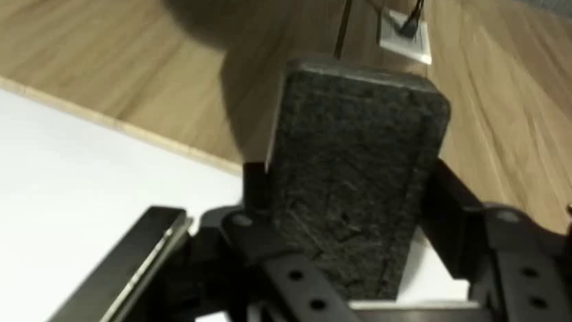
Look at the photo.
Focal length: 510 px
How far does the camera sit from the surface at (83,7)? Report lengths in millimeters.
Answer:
598
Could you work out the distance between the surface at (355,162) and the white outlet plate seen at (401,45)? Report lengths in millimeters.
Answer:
665
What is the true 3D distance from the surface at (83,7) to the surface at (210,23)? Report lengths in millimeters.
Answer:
160
